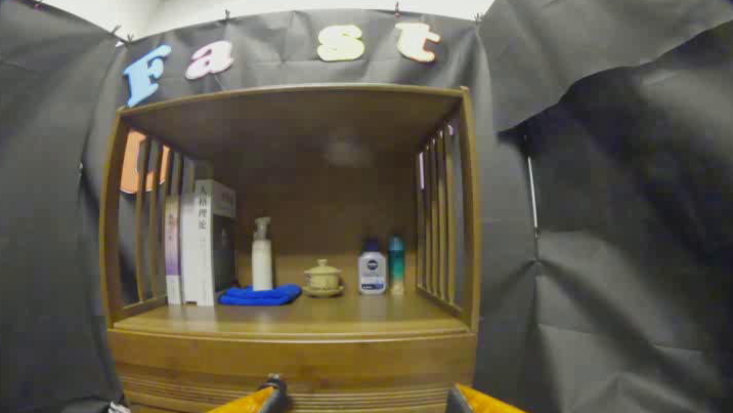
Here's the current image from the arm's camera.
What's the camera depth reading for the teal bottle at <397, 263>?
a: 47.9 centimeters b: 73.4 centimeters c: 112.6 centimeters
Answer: b: 73.4 centimeters
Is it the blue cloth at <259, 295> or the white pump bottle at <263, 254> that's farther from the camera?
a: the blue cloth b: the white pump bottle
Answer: b: the white pump bottle
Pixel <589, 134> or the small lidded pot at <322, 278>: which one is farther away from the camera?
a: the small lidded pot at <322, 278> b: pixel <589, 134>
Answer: b: pixel <589, 134>
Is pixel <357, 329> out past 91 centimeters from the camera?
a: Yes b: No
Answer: b: No
